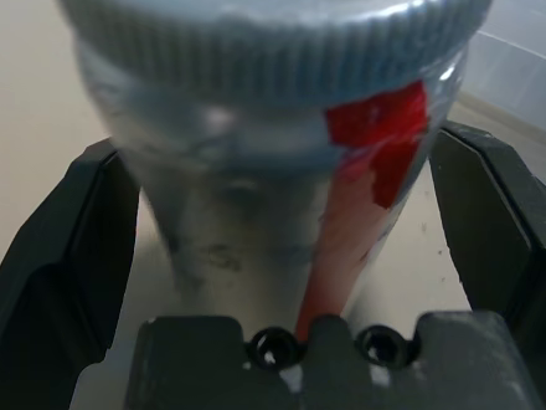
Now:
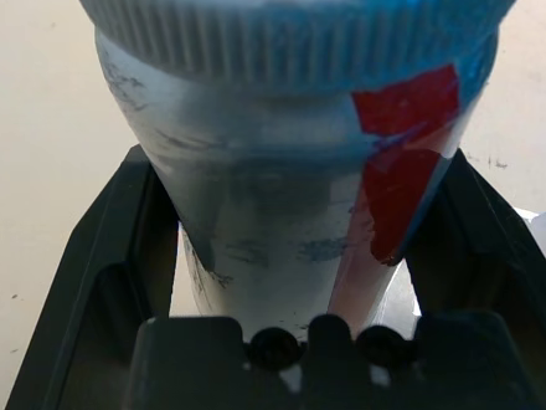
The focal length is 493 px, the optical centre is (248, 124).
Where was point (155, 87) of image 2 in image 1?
moved
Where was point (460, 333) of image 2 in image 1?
on the gripper
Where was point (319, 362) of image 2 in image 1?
on the gripper
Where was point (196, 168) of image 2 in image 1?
on the gripper
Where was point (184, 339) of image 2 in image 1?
on the gripper
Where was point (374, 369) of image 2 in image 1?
on the gripper
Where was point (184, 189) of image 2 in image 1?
on the gripper
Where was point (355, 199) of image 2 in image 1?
on the gripper
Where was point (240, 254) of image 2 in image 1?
on the gripper
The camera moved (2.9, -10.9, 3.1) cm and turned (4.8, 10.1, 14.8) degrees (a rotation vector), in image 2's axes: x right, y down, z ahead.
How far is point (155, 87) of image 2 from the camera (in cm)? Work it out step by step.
In image 1: it moved, so can't triangulate
Depth ~ 6.6 cm
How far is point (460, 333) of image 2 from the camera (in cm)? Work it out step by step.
In image 1: it moves with the camera, so can't triangulate
Depth ~ 6.1 cm
